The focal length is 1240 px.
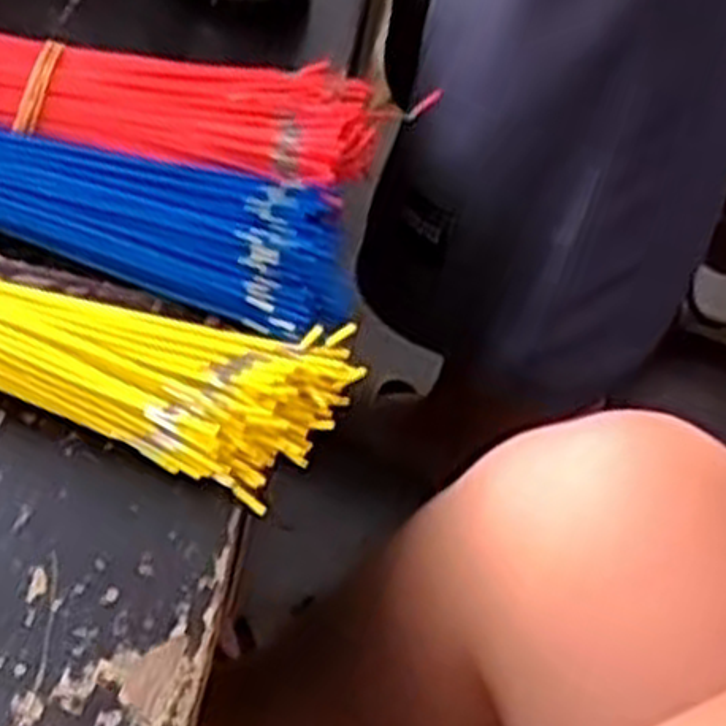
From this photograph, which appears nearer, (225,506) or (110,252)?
(225,506)

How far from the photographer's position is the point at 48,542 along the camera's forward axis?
0.390 meters

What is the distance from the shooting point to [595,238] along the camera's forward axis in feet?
2.042

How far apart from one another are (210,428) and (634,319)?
318mm

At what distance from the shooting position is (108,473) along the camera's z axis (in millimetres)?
418

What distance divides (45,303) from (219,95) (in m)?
0.155

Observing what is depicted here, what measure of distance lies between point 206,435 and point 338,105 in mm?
209

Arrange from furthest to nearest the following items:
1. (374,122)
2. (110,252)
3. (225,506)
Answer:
(374,122) → (110,252) → (225,506)

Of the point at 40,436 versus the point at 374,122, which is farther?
the point at 374,122

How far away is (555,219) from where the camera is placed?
62.6cm

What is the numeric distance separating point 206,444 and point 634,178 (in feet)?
0.980

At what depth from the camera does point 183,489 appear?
16.42 inches

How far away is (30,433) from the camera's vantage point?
0.423 metres

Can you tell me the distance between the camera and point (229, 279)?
481 mm

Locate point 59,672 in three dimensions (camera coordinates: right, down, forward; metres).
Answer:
(-0.088, 0.090, 0.358)

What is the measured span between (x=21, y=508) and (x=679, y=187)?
38.3 cm

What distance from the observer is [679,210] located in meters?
0.641

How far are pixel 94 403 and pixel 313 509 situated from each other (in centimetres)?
72.6

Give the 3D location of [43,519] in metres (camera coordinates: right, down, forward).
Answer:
(-0.104, 0.051, 0.397)

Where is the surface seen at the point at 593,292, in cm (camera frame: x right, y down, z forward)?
(11.6, -3.6, 64.2)

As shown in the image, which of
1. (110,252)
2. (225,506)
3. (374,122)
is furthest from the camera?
(374,122)

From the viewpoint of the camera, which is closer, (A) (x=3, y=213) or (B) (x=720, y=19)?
(A) (x=3, y=213)

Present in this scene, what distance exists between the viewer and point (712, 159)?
635 mm
